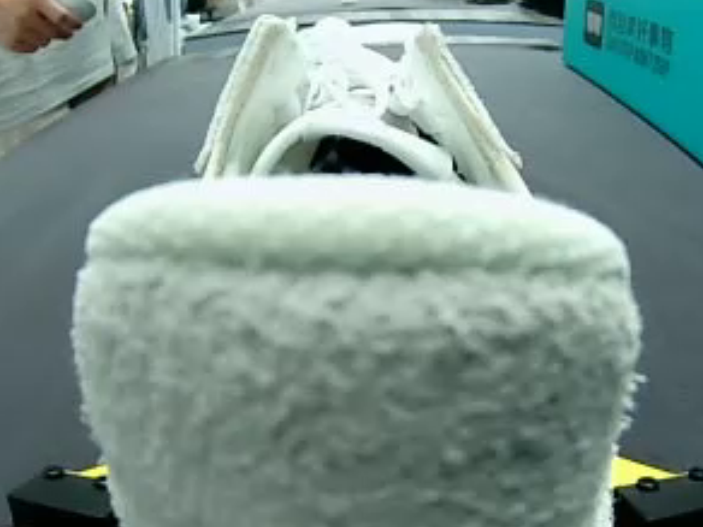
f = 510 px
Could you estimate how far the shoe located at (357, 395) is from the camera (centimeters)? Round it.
4
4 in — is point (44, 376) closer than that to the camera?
no
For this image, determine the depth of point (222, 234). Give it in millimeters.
43
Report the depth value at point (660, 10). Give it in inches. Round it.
13
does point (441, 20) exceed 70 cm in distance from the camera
yes
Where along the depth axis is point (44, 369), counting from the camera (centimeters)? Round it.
18
